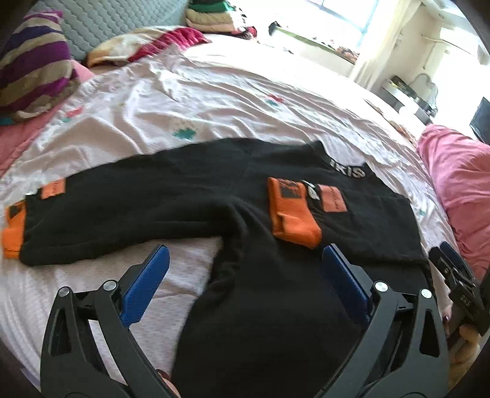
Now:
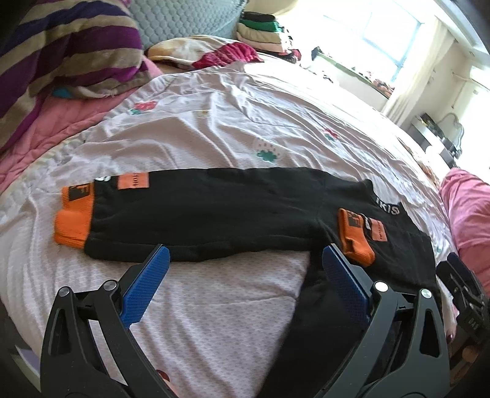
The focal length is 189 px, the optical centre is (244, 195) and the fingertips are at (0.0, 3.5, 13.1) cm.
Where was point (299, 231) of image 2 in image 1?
[201, 214]
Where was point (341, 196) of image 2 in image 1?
[276, 164]
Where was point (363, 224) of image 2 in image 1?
[305, 193]
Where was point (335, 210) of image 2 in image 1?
[263, 181]
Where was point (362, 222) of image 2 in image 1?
[304, 191]
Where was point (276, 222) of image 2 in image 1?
[175, 206]
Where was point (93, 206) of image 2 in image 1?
[25, 219]
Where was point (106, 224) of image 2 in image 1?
[31, 233]
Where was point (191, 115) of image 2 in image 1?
[109, 111]
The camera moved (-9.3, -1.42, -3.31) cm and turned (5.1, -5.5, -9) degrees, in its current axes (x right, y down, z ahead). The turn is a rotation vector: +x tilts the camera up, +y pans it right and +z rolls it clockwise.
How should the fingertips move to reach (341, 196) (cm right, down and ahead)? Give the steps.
Same point in image 1: (276, 164)
Lens distortion: too large to triangulate
Estimated depth ≈ 29.7 cm
Right of the camera ≈ 16.7 cm
Down from the camera ≈ 0.2 cm
From the fingertips = (right, down, depth) - fingertips = (16.7, 0.2, 29.7) - (0.0, 3.5, 13.1) = (16.7, -3.3, 16.6) cm
Between the fingers? no
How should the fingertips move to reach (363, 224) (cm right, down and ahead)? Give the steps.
Same point in image 1: (305, 193)
Lens distortion: too large to triangulate
Estimated depth ≈ 26.1 cm
Right of the camera ≈ 19.3 cm
Down from the camera ≈ 4.7 cm
From the fingertips = (right, down, depth) - fingertips = (19.3, 4.7, 26.1) - (0.0, 3.5, 13.1) = (19.3, 1.2, 13.0) cm
Between the fingers? no
